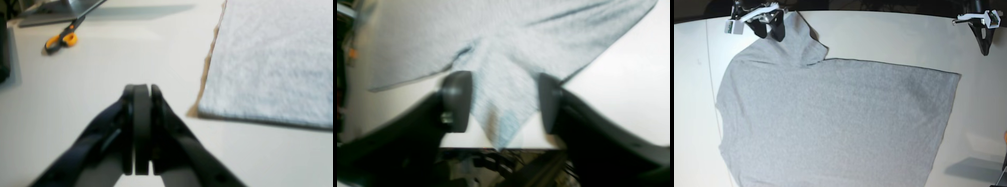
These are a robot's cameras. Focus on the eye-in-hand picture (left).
<question>How far is the spot at (227,128) from me, looking through this camera?
(1) 45.5cm (2) 23.1cm</question>
<answer>(2) 23.1cm</answer>
<question>Report the depth difference of the monitor stand at pixel (65,4) with respect to the spot at (99,35).
(1) 23.5cm (2) 7.3cm (3) 4.1cm (4) 13.1cm</question>
<answer>(1) 23.5cm</answer>
<question>Give me the range from the camera to the spot at (311,92).
(1) 50.5cm (2) 24.2cm (3) 5.6cm (4) 11.6cm</question>
<answer>(2) 24.2cm</answer>
